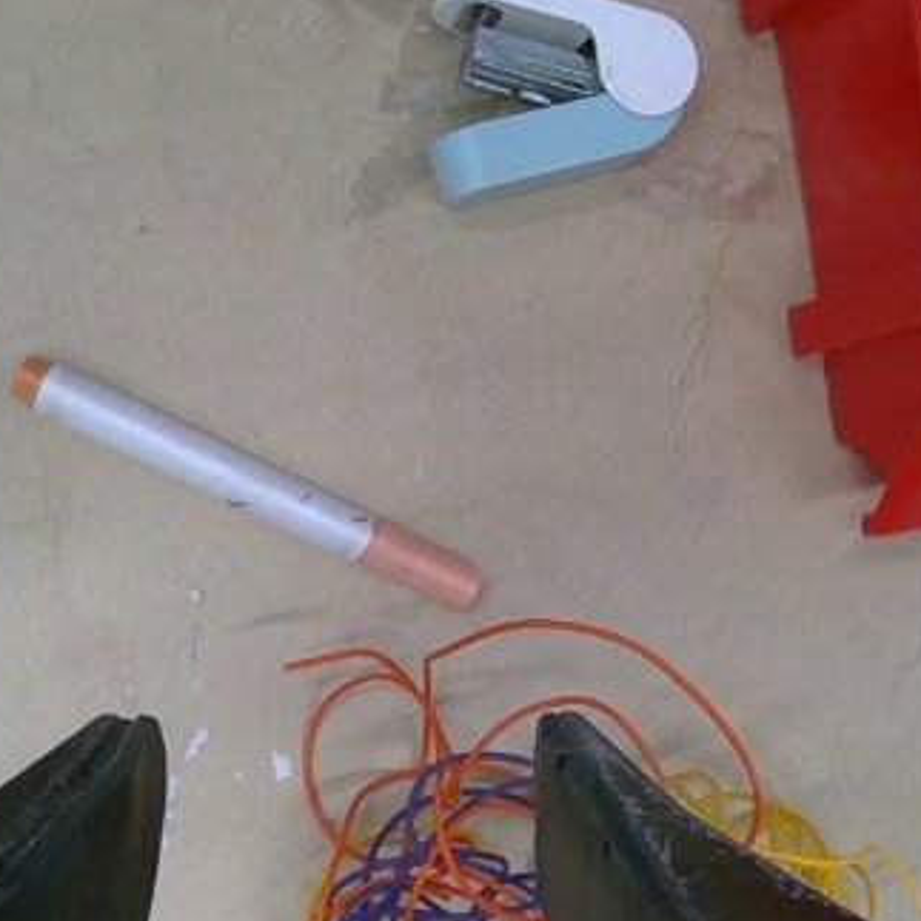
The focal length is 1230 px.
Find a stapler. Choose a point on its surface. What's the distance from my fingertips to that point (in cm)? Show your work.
Where the fingertips would meet: at (344, 741), depth: about 14.8 cm
Stapler: at (571, 52), depth: about 30.0 cm
Ahead = object depth - fingertip depth = 30.0 - 14.8 = 15.2 cm
Right of the fingertips: about 4.8 cm
Down from the fingertips: about -14.3 cm
Straight-line distance = sqrt(ahead^2 + right^2 + down^2) = sqrt(15.2^2 + 4.8^2 + (-14.3)^2) = 21.4 cm
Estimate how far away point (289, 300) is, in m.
0.308
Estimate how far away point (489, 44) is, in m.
0.298
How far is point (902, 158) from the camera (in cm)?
27.9
